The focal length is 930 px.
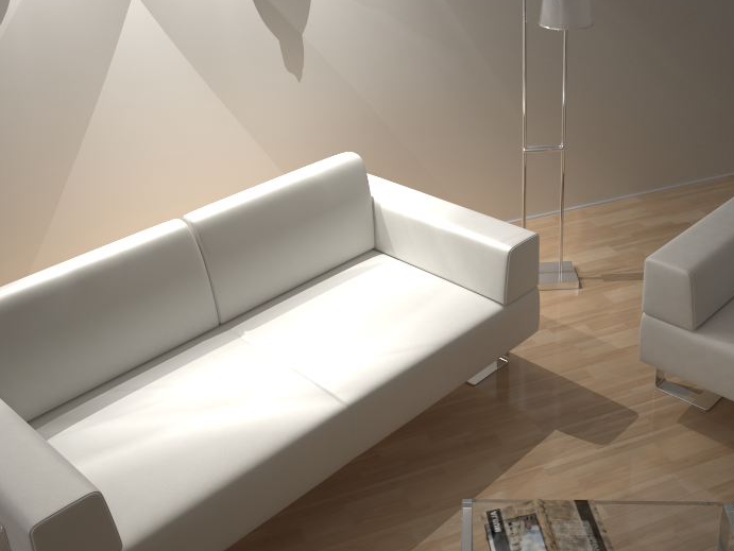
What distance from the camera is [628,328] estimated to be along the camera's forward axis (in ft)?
11.7

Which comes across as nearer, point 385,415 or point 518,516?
point 518,516

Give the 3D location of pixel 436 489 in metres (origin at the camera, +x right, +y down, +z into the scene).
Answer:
(0.21, 0.64, 2.90)

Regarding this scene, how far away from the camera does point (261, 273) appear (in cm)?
310

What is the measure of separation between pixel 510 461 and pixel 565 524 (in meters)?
0.66

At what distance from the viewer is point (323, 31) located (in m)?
3.72

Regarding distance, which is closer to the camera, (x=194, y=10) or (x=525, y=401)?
(x=525, y=401)

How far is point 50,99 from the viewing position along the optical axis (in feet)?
11.5

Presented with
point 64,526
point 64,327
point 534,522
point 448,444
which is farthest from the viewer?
point 448,444

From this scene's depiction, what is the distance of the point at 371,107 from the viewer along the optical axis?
394cm

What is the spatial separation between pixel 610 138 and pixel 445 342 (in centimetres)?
197

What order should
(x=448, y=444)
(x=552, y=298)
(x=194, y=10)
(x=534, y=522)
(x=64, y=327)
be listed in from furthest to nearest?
(x=552, y=298)
(x=194, y=10)
(x=448, y=444)
(x=64, y=327)
(x=534, y=522)

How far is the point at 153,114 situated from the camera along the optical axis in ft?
12.0

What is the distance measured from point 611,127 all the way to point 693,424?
1776 mm

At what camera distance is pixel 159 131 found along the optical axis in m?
3.70

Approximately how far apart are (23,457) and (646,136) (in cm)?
328

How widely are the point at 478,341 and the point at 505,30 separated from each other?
163 cm

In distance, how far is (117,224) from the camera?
3.82 m

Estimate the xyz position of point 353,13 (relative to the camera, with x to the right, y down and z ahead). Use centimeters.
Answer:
(-6, -107, 372)

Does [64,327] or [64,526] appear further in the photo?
[64,327]

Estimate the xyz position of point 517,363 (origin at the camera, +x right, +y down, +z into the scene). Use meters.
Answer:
(0.55, 0.32, 3.43)

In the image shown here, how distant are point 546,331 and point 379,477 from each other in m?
0.99

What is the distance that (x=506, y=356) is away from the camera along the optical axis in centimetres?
345
